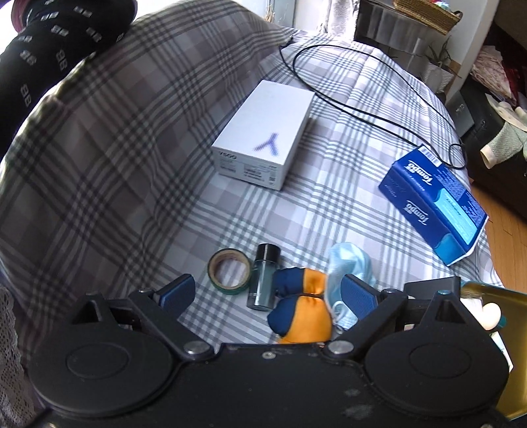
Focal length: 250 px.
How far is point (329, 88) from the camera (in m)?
0.45
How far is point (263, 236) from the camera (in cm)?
28.7
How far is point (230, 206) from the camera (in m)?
0.31
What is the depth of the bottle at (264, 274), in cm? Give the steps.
Physical size ≈ 7.0 cm
Edge pixels: (259, 310), (269, 243)
Apparent size = sqrt((269 - 259)^2 + (310 - 243)^2) = 68 px
Distance from the camera = focal length * physical size / apparent size = 250 * 7.0 / 68 = 25.7 cm
